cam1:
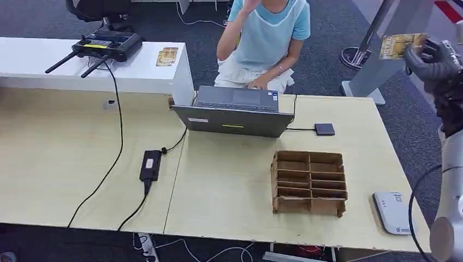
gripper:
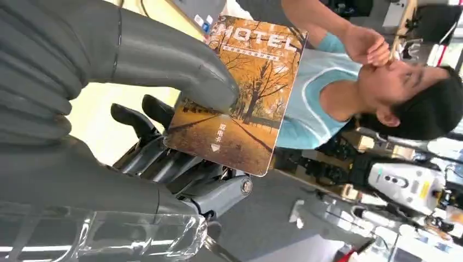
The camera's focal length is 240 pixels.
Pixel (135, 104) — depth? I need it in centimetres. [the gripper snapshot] 52.6 centimeters.
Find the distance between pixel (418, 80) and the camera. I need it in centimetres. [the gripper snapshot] 55.8 centimeters.
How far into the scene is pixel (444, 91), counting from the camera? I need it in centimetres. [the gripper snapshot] 52.8 centimeters.
